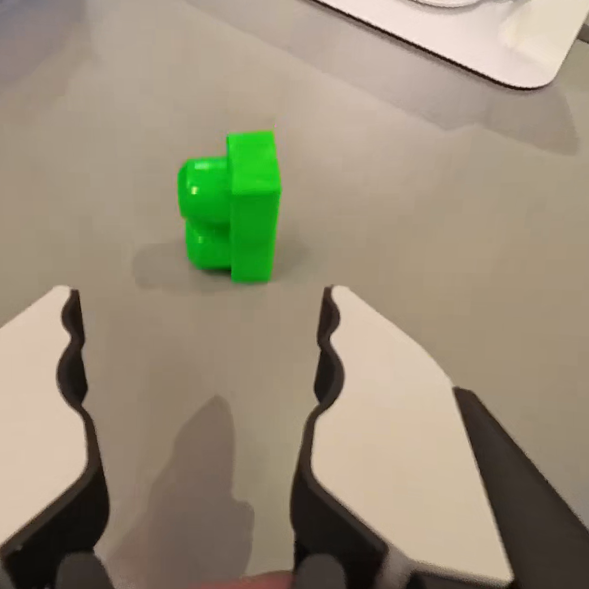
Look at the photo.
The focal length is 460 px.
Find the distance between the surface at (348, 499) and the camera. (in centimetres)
6.9 centimetres
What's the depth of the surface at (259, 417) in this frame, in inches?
7.6 inches
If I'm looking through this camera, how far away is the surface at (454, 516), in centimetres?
7.0 centimetres
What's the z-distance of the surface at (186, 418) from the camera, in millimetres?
184 millimetres
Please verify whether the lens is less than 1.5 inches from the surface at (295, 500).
no
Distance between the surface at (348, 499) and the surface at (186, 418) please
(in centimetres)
12.9 centimetres
